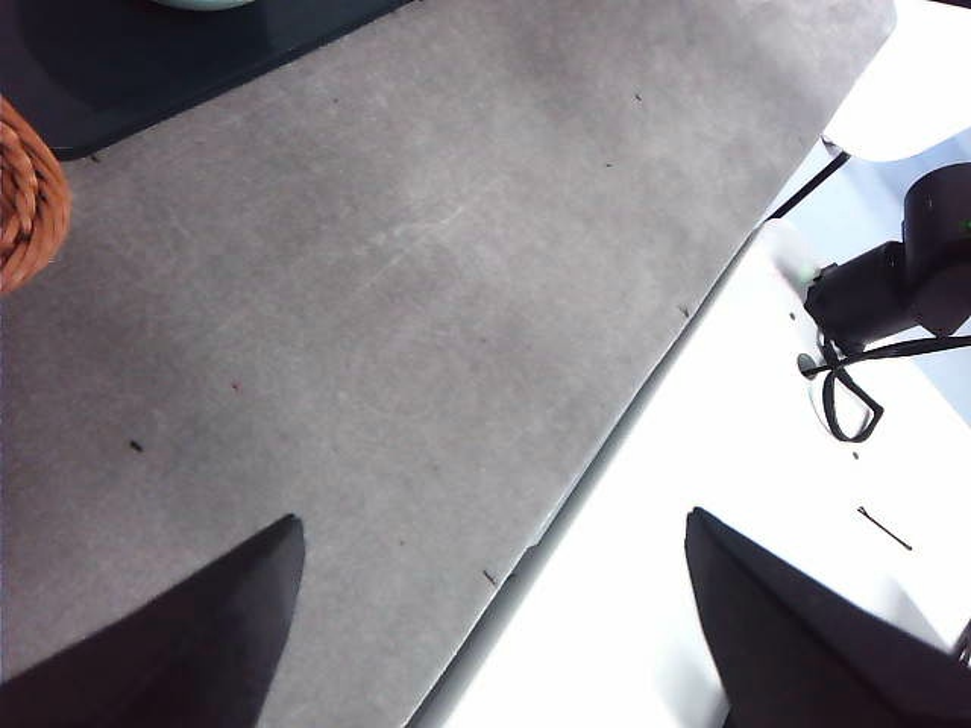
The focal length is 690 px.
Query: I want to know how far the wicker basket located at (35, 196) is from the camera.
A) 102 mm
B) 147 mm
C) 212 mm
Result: C
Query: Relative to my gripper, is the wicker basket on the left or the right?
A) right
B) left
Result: B
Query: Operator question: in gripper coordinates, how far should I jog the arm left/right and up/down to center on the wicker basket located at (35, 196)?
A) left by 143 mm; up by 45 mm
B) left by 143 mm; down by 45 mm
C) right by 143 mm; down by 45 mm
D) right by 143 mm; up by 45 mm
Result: A
